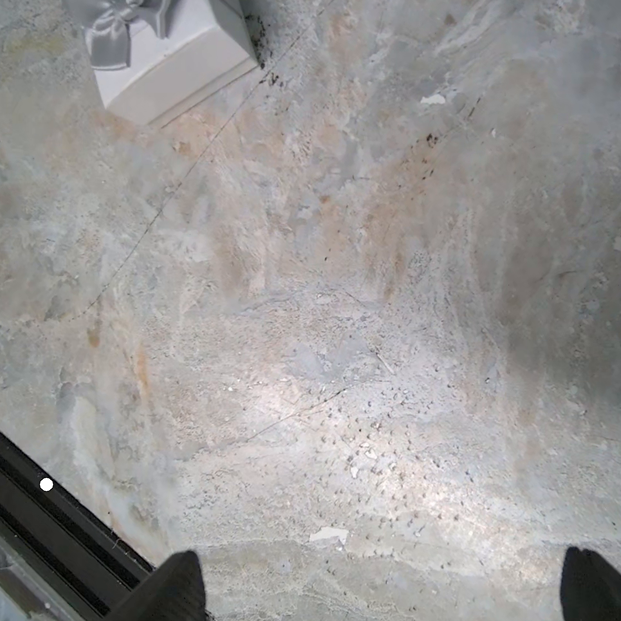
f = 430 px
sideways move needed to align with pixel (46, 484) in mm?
left by 215
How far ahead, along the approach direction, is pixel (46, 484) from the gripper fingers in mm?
146
